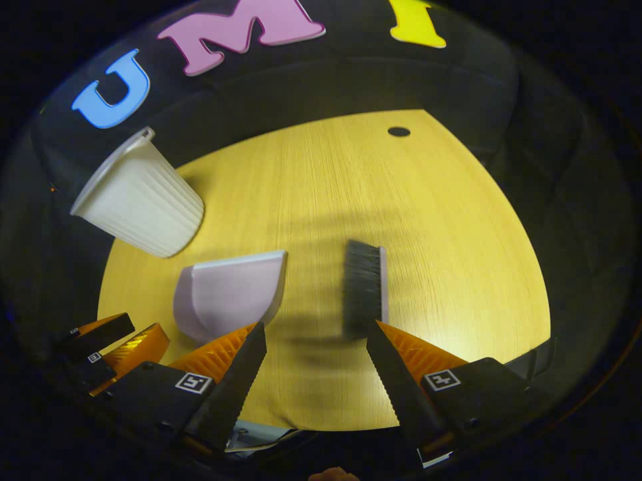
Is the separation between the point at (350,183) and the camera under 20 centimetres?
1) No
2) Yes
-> 1) No
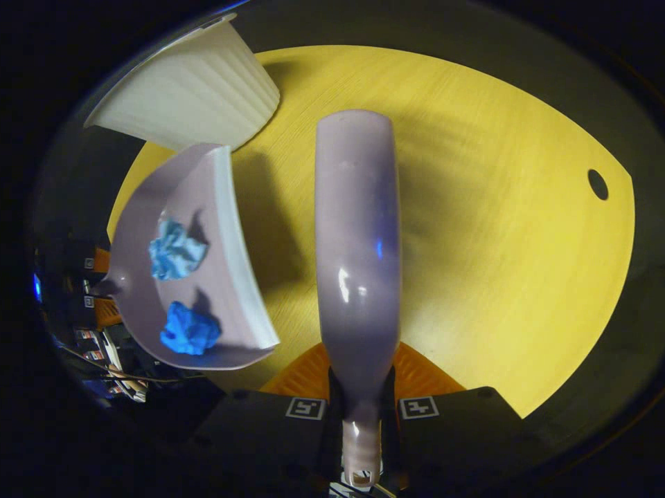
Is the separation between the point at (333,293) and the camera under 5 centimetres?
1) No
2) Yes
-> 1) No
